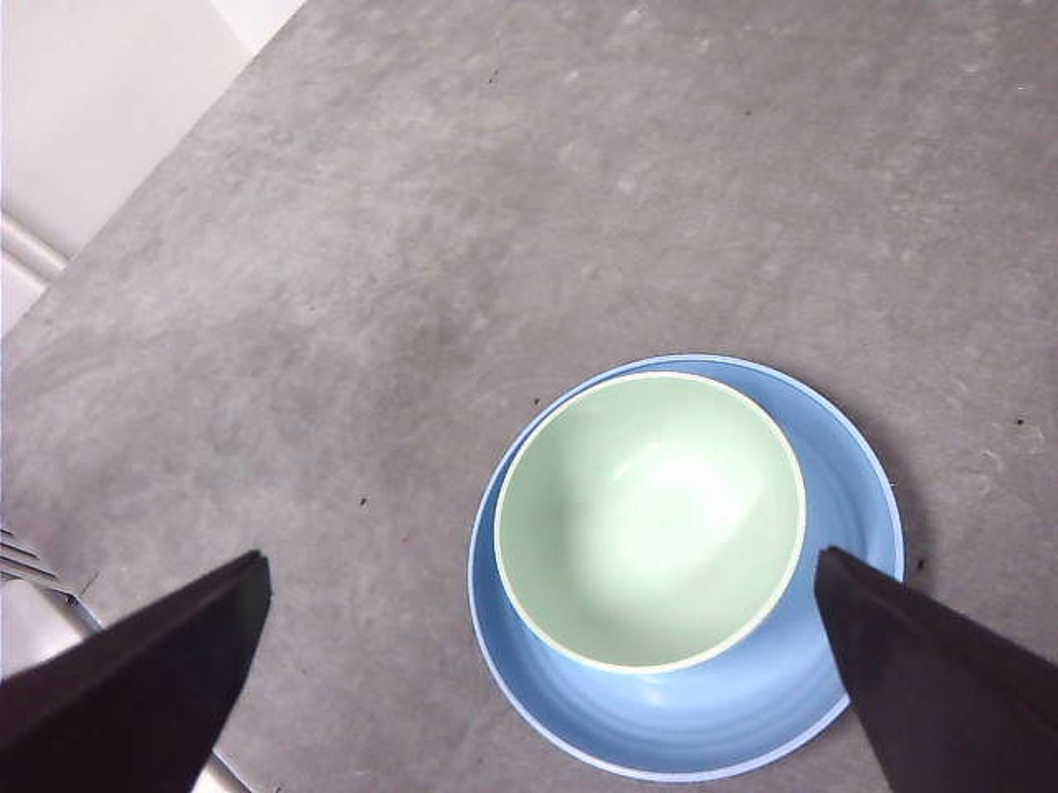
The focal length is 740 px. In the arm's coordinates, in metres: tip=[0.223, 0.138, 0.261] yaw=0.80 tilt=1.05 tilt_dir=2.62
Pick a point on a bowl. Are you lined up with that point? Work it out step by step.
Bowl: pixel (648, 519)
Going straight down, the gripper lands at: (780, 791)
Gap right in the image ≈ -0.039 m
Gap up in the image ≈ 0.121 m
Image right, in the arm's axes = (cos(yaw), sin(yaw)) = (cos(0.80), sin(0.80)) = (0.697, 0.717)
Image up, in the arm's axes = (-sin(yaw), cos(yaw)) = (-0.717, 0.697)
Move = gap right × image right + gap up × image up = -0.039 × (0.697, 0.717) + 0.121 × (-0.717, 0.697) = (-0.114, 0.056) m
New position = tip + move = (0.223, 0.138) + (-0.114, 0.056) = (0.109, 0.194) m
Distance to move = √((-0.114)² + 0.056²) = 0.127 m
Lined up (within 0.02 m)? 0.127 ≥ 0.02, so no
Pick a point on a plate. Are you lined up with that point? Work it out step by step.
Plate: pixel (777, 709)
Going straight down, the gripper lands at: (780, 791)
Gap right in the image ≈ 0.005 m
Gap up in the image ≈ 0.029 m
Image right, in the arm's axes = (cos(yaw), sin(yaw)) = (cos(0.80), sin(0.80)) = (0.697, 0.717)
Image up, in the arm's axes = (-sin(yaw), cos(yaw)) = (-0.717, 0.697)
Move = gap right × image right + gap up × image up = 0.005 × (0.697, 0.717) + 0.029 × (-0.717, 0.697) = (-0.017, 0.024) m
New position = tip + move = (0.223, 0.138) + (-0.017, 0.024) = (0.206, 0.162) m
Distance to move = √((-0.017)² + 0.024²) = 0.029 m
Lined up (within 0.02 m)? 0.029 ≥ 0.02, so no
